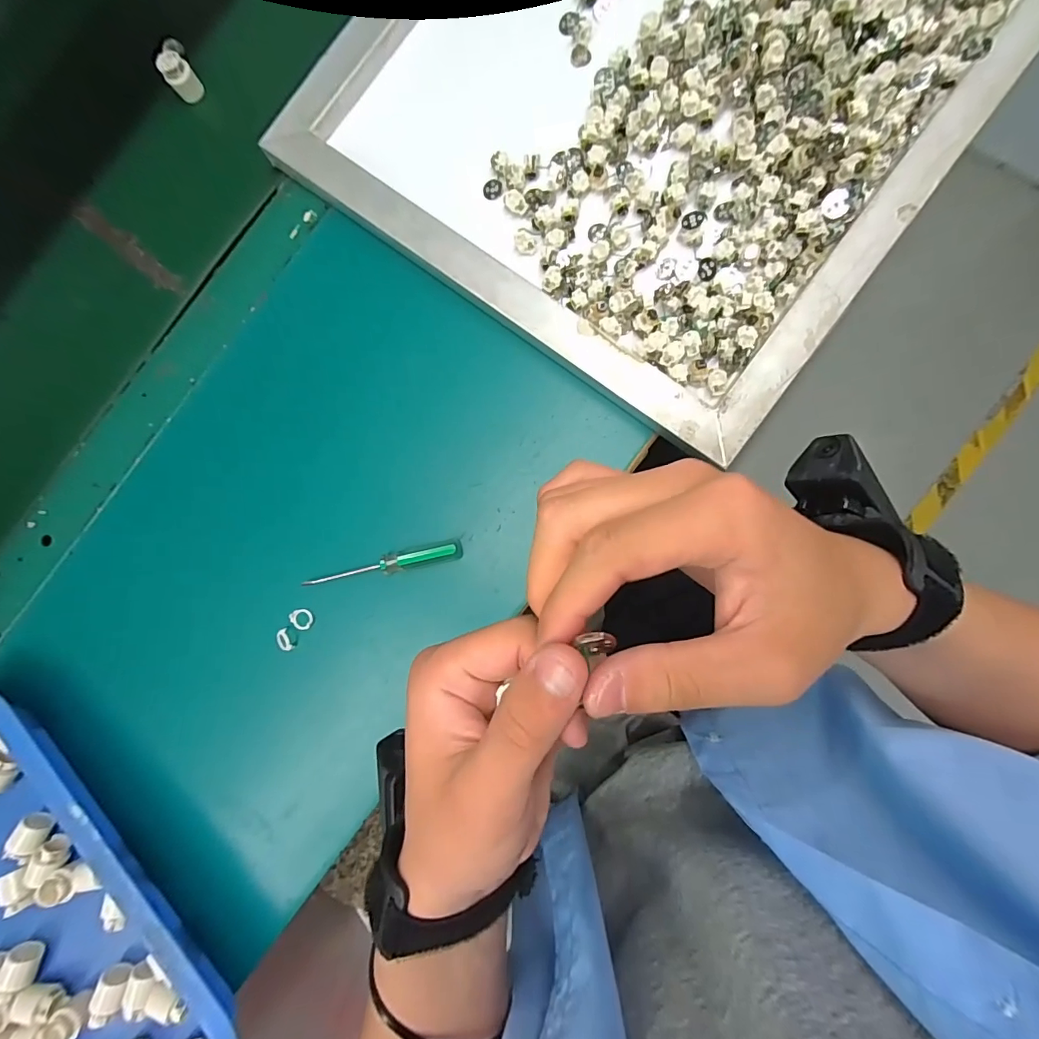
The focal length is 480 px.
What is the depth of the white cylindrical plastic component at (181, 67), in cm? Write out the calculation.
Opposite edges: (162, 41), (195, 104)
True size ≈ 5.7 cm
Size in the image = √((195 - 162)² + (104 - 41)²) = 71 px
Distance = focal length · true size / size in the image = 480 · 5.7 / 71 = 38.5 cm
